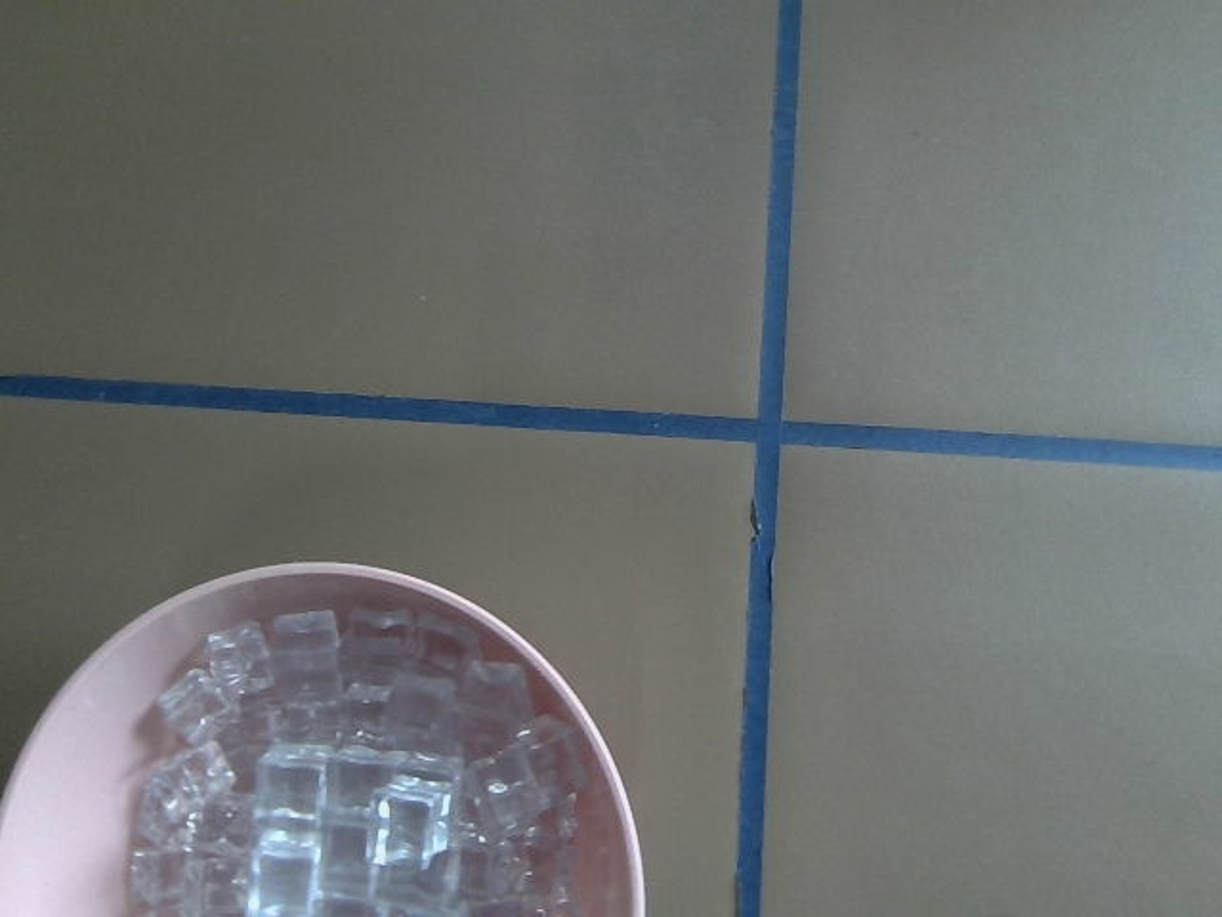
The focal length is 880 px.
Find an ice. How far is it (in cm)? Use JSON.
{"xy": [197, 707], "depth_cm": 32.1}
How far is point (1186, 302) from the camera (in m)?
0.380
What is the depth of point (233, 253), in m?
0.398
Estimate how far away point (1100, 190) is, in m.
0.388
